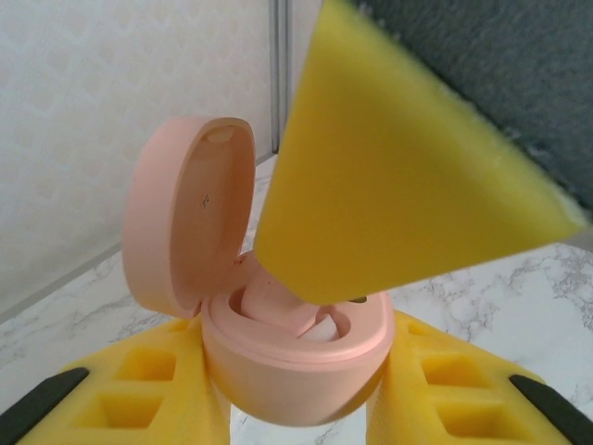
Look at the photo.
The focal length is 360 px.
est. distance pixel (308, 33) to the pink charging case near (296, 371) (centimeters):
78.7
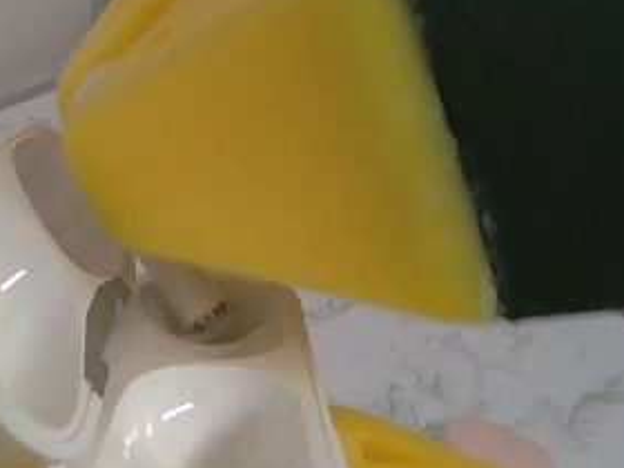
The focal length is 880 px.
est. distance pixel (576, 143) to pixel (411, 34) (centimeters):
1.6
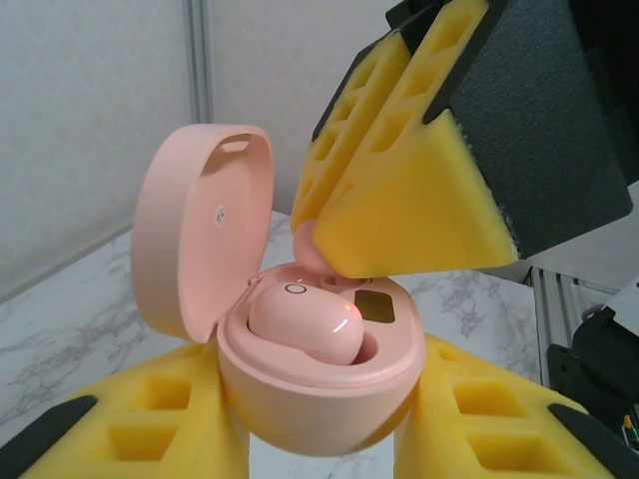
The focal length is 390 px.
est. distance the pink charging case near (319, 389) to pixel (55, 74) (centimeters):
66.5
